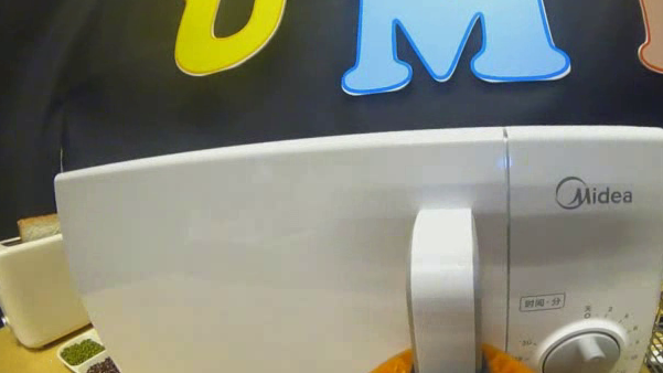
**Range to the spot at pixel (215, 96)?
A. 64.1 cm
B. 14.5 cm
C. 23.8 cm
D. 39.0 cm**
A

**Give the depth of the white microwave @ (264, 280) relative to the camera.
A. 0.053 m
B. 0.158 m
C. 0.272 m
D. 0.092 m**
B

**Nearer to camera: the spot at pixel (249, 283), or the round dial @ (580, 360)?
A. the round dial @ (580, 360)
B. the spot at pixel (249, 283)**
A

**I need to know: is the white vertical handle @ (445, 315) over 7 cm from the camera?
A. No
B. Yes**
B

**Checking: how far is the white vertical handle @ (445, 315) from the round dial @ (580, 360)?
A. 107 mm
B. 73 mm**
B

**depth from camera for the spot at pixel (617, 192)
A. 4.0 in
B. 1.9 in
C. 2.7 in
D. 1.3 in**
A

